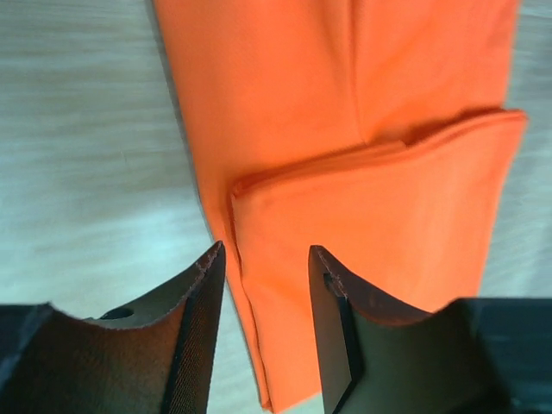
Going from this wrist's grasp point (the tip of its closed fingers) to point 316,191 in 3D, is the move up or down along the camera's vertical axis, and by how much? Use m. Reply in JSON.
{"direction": "up", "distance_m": 0.028}

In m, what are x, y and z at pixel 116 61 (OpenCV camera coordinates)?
(-0.067, -0.061, 0.140)

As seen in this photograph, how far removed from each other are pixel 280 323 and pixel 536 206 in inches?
11.88

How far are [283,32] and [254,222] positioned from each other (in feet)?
0.316

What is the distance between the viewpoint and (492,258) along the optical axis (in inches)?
13.57

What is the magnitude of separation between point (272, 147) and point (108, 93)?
0.081 meters

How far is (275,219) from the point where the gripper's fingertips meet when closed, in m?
0.042

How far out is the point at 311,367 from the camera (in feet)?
0.841

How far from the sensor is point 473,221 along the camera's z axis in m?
0.279

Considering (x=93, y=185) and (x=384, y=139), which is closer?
(x=93, y=185)

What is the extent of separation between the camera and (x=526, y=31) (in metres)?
0.239

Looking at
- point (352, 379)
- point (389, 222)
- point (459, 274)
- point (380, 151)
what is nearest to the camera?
point (352, 379)

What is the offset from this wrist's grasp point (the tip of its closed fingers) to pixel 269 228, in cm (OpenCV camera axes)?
(-0.1, -0.7, 4.1)

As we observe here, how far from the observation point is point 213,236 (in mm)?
191

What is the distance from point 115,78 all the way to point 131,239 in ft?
0.251

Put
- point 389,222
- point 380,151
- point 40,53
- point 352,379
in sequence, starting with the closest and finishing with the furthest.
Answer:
point 352,379 → point 40,53 → point 380,151 → point 389,222

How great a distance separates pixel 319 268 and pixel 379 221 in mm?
127

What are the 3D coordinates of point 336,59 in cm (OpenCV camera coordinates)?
(3.1, -7.7, 17.4)

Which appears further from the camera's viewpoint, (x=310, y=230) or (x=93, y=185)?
(x=310, y=230)

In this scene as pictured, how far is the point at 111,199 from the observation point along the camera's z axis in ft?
0.524

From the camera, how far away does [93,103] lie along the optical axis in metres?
0.142

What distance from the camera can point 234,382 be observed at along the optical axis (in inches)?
9.69

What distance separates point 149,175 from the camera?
0.163 metres

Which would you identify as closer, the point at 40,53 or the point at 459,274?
the point at 40,53

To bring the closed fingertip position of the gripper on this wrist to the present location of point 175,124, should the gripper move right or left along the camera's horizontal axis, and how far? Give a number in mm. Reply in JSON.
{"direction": "left", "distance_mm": 45}

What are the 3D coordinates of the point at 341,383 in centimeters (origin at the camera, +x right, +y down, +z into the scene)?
(1.5, 4.1, 7.8)

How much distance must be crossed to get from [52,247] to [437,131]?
0.233 metres
